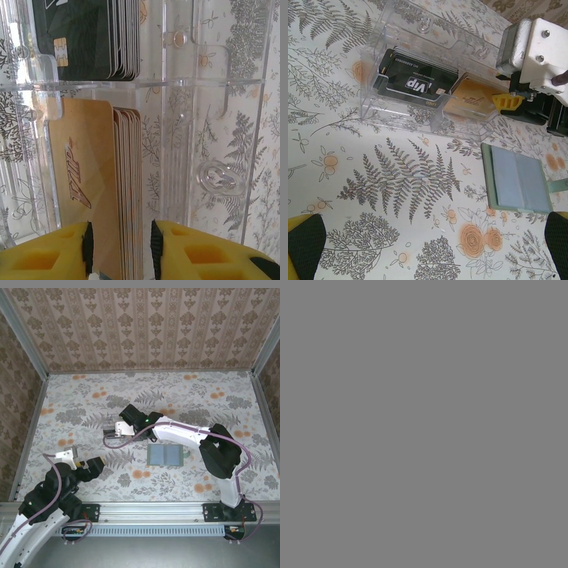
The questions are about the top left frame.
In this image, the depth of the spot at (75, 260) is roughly 6.7 centimetres.
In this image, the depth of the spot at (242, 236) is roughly 34.3 centimetres.
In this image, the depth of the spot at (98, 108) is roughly 9.1 centimetres.
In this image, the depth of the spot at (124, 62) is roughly 8.3 centimetres.
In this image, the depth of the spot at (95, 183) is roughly 10.3 centimetres.
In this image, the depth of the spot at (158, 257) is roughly 8.7 centimetres.
